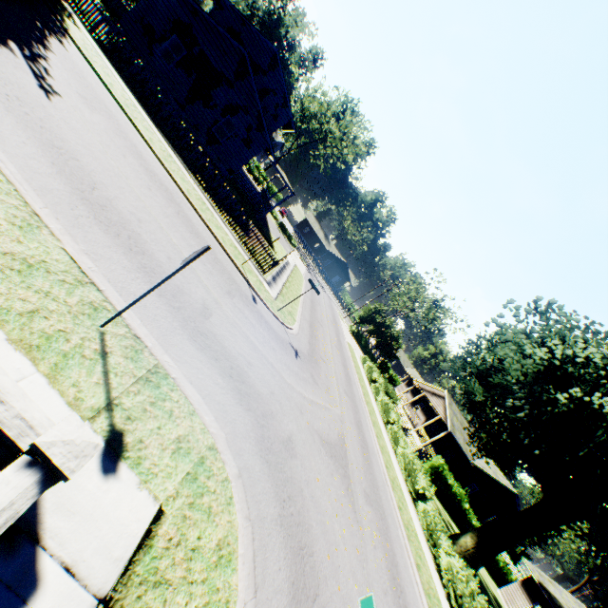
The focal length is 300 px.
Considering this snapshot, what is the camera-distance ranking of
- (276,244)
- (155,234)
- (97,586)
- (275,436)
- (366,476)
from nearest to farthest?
1. (97,586)
2. (275,436)
3. (155,234)
4. (366,476)
5. (276,244)

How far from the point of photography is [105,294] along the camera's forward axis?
5.61m

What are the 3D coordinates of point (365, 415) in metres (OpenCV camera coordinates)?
(4.25, 7.74, 21.08)

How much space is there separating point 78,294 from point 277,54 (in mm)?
31652

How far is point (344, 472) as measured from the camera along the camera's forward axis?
1129cm

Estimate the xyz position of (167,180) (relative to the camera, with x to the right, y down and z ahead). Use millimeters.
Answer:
(-5795, -5270, 12922)

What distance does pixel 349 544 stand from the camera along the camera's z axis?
8.42m

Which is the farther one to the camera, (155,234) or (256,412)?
(155,234)

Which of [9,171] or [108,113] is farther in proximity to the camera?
[108,113]

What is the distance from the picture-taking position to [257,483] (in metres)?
6.47

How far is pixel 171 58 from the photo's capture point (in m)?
26.8

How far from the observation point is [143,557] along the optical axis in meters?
3.64

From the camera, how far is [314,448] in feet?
33.3

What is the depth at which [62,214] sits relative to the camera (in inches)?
236

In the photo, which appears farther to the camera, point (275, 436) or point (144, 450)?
point (275, 436)

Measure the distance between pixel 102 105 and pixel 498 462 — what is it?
5960 cm

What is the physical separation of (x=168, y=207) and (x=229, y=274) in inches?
133

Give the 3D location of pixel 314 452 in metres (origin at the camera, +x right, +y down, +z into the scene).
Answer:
(0.36, 4.87, 9.96)

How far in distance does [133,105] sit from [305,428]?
53.8 ft

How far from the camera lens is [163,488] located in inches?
173

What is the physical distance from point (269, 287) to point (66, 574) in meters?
14.9

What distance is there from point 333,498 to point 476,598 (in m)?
10.2

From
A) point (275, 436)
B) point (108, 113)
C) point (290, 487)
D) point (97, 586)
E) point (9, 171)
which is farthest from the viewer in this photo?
point (108, 113)
